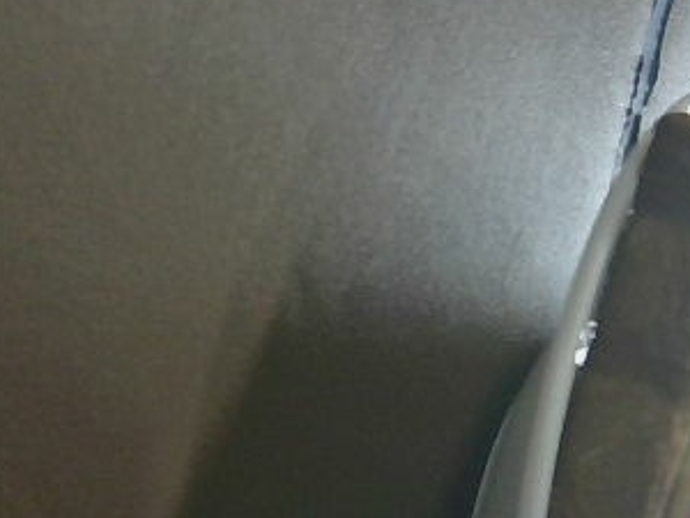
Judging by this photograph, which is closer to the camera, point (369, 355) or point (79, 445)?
point (79, 445)

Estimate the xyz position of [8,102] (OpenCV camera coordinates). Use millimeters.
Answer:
(-36, -17, 119)

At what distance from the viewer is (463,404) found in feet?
0.63

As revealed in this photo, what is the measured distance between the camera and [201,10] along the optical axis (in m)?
0.14

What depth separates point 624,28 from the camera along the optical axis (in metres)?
0.24

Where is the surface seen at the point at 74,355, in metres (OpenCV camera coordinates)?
(-0.031, 0.011, 0.127)

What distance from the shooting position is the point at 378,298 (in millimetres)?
170

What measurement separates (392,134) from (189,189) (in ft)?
0.14

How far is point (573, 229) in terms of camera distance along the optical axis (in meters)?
0.22

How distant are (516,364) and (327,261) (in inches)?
2.39

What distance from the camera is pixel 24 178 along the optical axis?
0.395 feet

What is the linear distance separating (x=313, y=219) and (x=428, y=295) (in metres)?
0.03

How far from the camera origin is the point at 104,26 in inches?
5.03

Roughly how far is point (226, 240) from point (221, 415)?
0.077 feet

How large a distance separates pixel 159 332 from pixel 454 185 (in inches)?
2.69

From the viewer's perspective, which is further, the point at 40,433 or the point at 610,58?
the point at 610,58

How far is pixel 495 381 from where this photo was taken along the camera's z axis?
0.654 feet

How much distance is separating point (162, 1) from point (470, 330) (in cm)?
8.6

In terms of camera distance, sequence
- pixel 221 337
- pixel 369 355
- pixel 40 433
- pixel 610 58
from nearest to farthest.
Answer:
pixel 40 433
pixel 221 337
pixel 369 355
pixel 610 58

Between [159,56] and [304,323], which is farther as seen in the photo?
[304,323]

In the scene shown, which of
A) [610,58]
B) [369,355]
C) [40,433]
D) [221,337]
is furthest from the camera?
[610,58]

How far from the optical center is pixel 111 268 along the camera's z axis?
0.427 ft

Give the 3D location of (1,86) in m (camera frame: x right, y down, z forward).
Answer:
(-0.037, -0.019, 0.118)
